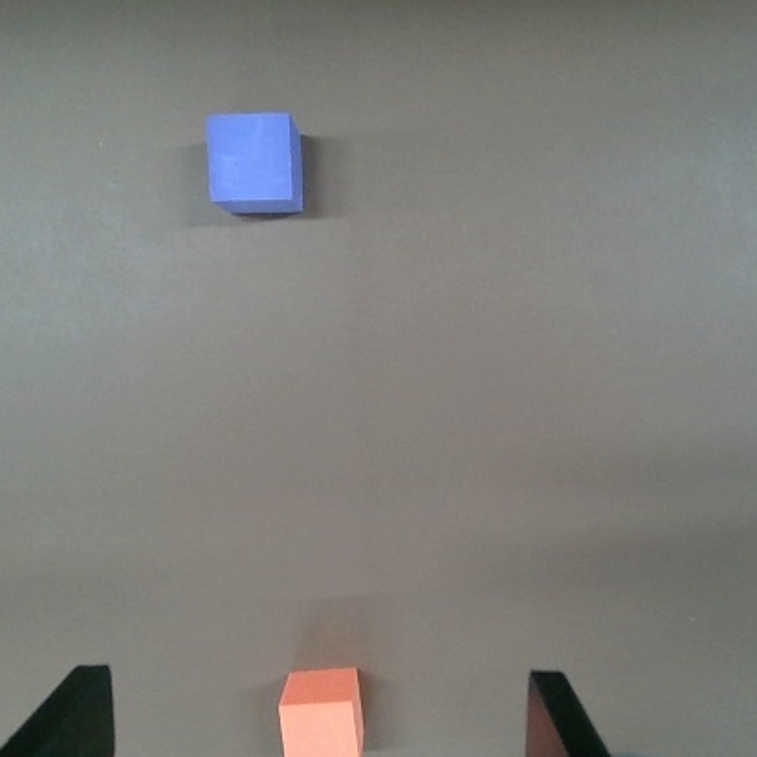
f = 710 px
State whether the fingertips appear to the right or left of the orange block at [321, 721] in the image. Right.
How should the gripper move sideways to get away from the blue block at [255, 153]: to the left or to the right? Right.
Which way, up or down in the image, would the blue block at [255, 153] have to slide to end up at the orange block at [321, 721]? Down.
